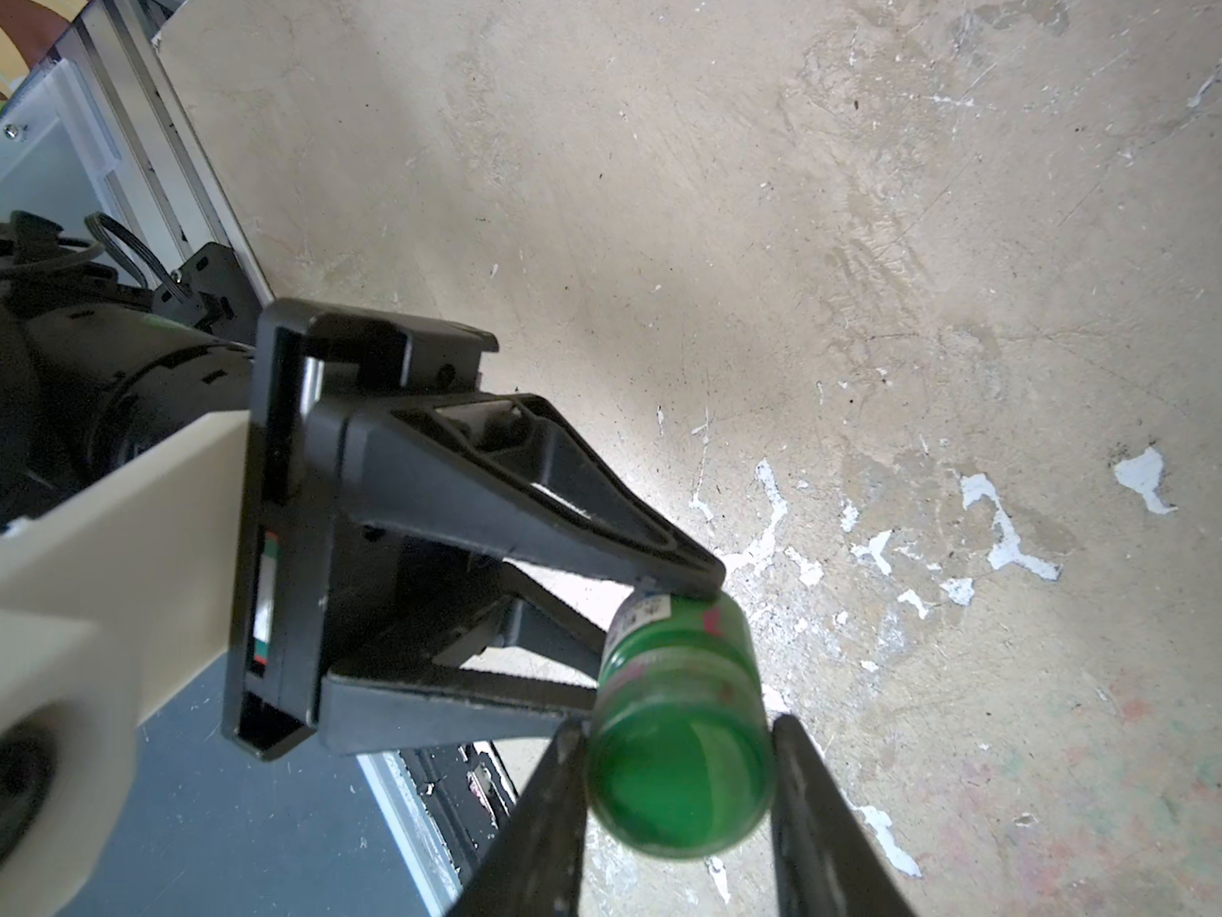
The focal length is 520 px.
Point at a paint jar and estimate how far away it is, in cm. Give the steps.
Location: (678, 744)
Opposite edges: (593, 723), (768, 728)
Size in pixels = √((768 - 593)² + (728 - 723)²) = 175 px
True size ≈ 2.9 cm
Distance from the camera = focal length × true size / size in pixels = 520 × 2.9 / 175 = 8.6 cm
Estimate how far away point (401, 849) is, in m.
0.339
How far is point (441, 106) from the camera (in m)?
0.327
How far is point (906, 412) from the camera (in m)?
0.274
